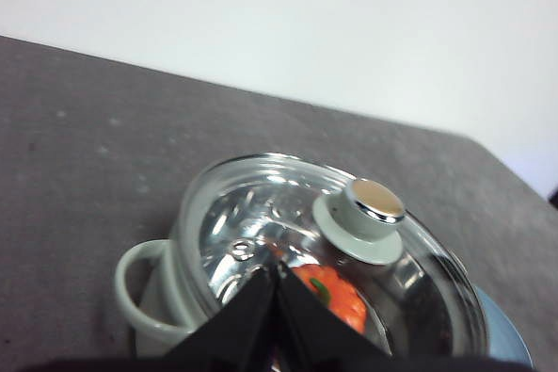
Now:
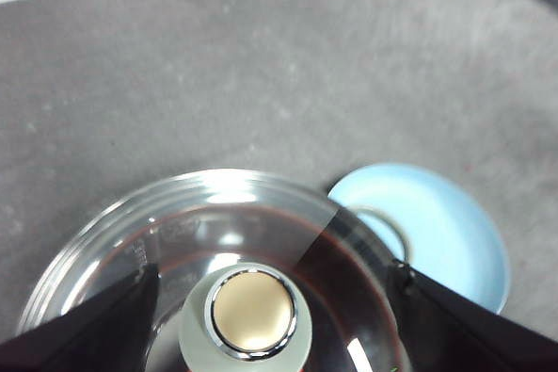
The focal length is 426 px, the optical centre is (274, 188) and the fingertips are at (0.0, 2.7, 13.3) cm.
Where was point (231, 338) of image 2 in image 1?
[364, 202]
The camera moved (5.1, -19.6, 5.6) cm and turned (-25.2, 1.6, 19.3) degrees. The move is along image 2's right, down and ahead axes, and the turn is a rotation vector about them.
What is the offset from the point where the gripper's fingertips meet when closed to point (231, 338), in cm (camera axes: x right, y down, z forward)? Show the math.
Match in image 1: (364, 202)
Lens distortion: small
Corrected for the turn = (364, 202) rotated by (25.2, -1.6, -19.3) degrees = (326, -25)
Parallax in y = -25 − 338 = -363 px
Pixels from centre = -25 − 188 = -213 px
Depth = (focal length × move down − pixels from centre × move ahead) ÷ parallax = (426 × (-19.6) − (-213) × 5.6) ÷ (-363) = (-8349.6 − (-1192.8)) ÷ (-363) = -7156.8 ÷ (-363) = 19.7 cm
Right of the camera = (x − centre x) × depth ÷ focal length = (231 − 274) × 19.7 ÷ 426 = -2.0 cm
Down from the camera = (y − centre y) × depth ÷ focal length = (338 − 188) × 19.7 ÷ 426 = 6.9 cm
Offset = (right, down, depth) − fingertips = (-2.0, 6.9, 19.7) − (0.0, 2.7, 13.3) = (-2.0, 4.2, 6.4) cm
If I closed now, would that point be between the fingertips? no
